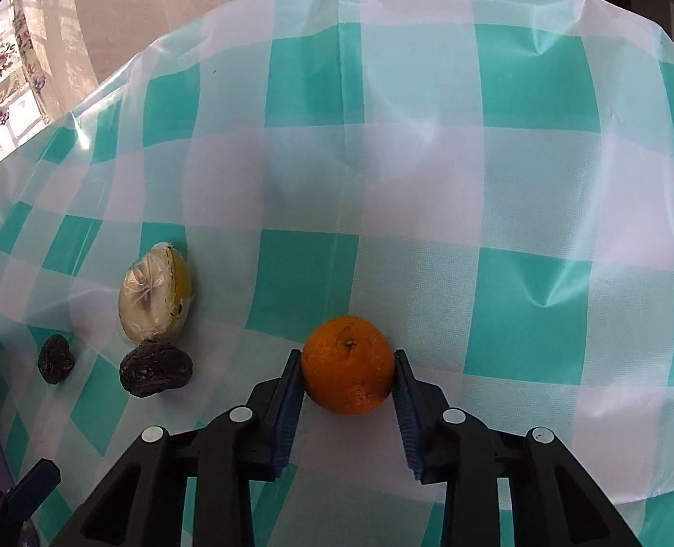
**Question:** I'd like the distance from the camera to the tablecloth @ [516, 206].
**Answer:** 113 mm

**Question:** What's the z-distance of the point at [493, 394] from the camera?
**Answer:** 107 mm

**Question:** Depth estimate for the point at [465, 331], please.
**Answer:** 122 mm

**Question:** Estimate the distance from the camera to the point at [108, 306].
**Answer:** 183 mm

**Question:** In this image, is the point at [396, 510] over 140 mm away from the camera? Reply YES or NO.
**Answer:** NO

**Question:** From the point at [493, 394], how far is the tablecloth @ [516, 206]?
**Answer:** 82 mm

